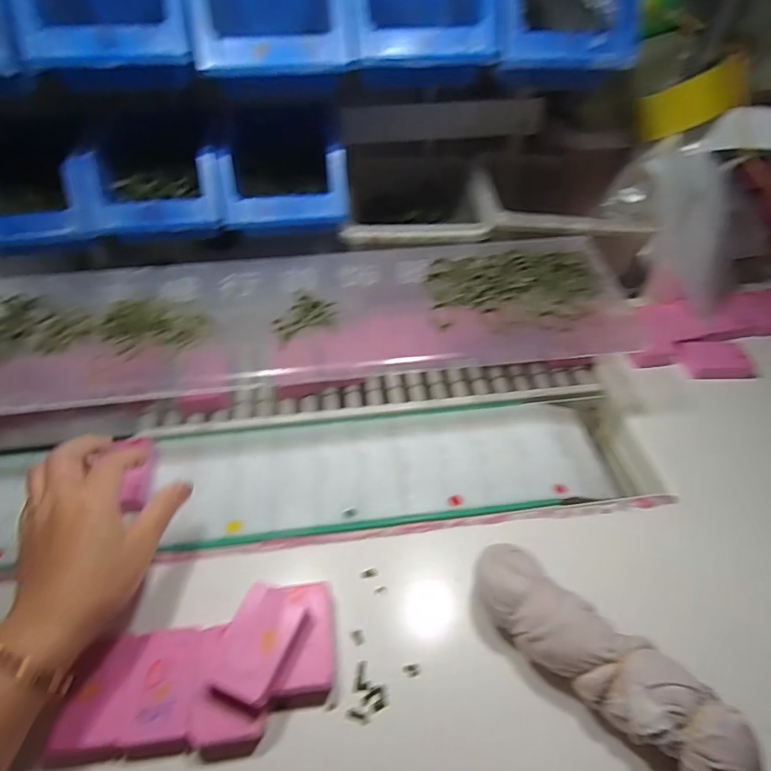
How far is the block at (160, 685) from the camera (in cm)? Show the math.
Edges: (174, 629), (151, 756)
Actual size ≈ 8.8 cm
Apparent size = sqrt((174 - 151)^2 + (756 - 629)^2) = 129 px
Focal length ≈ 480 px
Depth = focal length * actual size / apparent size = 480 * 8.8 / 129 = 32.7 cm
